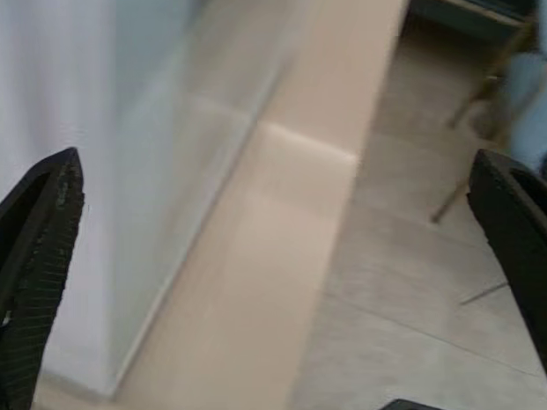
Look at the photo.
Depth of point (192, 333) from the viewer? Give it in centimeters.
approximately 35.5 centimeters
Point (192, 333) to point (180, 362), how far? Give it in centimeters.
approximately 2.1 centimeters
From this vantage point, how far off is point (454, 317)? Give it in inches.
approximately 57.5 inches
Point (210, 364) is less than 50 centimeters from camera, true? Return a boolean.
true
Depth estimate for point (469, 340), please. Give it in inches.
approximately 56.4 inches
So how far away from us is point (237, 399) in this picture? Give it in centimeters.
approximately 33.8 centimeters
